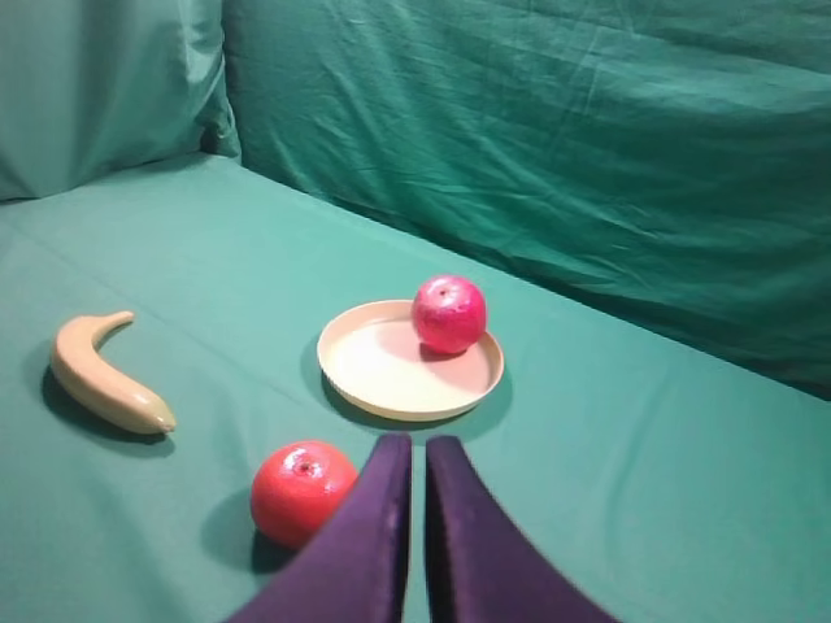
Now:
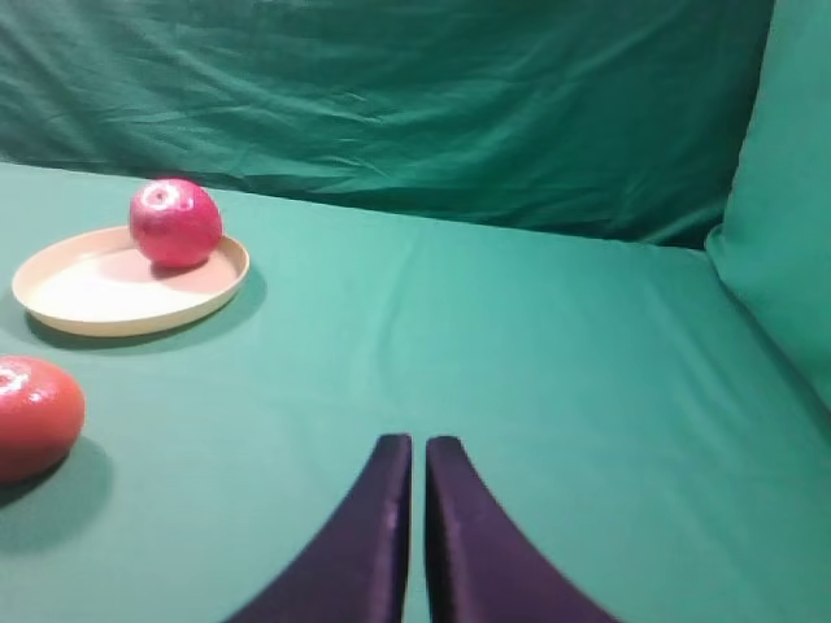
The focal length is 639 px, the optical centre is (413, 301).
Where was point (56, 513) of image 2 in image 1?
hidden
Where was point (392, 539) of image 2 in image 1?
on the gripper
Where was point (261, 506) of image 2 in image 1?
out of view
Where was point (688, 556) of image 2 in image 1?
out of view
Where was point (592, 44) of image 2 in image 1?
out of view
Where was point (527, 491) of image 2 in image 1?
out of view
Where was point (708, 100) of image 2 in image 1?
out of view
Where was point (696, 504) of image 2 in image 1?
out of view
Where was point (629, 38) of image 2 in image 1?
out of view
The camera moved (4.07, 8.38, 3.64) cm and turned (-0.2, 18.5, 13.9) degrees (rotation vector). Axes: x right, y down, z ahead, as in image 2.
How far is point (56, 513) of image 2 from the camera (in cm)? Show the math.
Match in image 1: hidden, so can't triangulate
Depth by eye ≈ 29.3 cm
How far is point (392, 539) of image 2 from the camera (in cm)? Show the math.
Match in image 1: it moves with the camera, so can't triangulate
Depth by eye ≈ 8.3 cm
